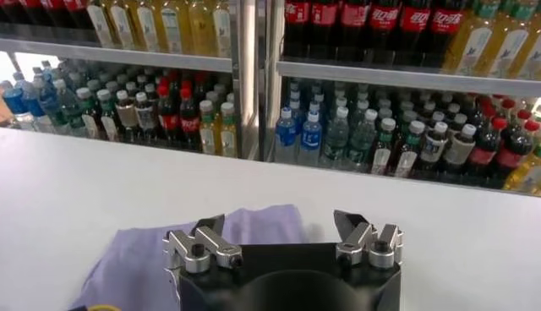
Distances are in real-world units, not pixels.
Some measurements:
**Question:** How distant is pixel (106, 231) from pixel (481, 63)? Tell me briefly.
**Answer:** As the crow flies, pixel (481, 63) to pixel (106, 231) is 84.9 cm.

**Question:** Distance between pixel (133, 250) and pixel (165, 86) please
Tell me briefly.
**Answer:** The Euclidean distance from pixel (133, 250) to pixel (165, 86) measures 78.4 cm.

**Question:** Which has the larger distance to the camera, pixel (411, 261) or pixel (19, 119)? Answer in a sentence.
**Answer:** Between pixel (19, 119) and pixel (411, 261), the one that lies farther from the camera is pixel (19, 119).

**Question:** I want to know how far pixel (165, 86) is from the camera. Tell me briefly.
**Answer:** Pixel (165, 86) is at a depth of 89.0 cm.

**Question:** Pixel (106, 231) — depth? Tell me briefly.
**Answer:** From the lens, pixel (106, 231) is about 22.1 cm away.

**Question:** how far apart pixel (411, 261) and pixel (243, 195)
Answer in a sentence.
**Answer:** Measured in 3D, the distance from pixel (411, 261) to pixel (243, 195) is 14.4 cm.

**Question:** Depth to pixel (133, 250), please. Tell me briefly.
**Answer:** Pixel (133, 250) is at a depth of 20.7 cm.

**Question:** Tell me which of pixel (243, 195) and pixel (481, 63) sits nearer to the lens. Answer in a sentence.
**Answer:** Measured from the camera, the closer of pixel (243, 195) and pixel (481, 63) is pixel (243, 195).

